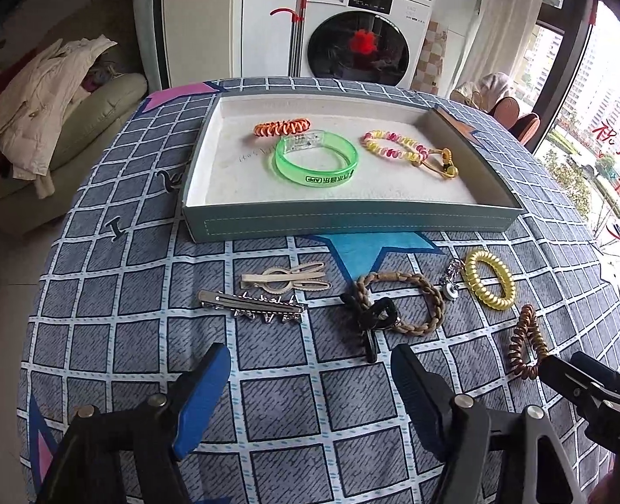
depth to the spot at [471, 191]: 0.254m.
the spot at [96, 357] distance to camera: 0.121m.
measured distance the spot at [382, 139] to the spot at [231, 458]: 0.326m.
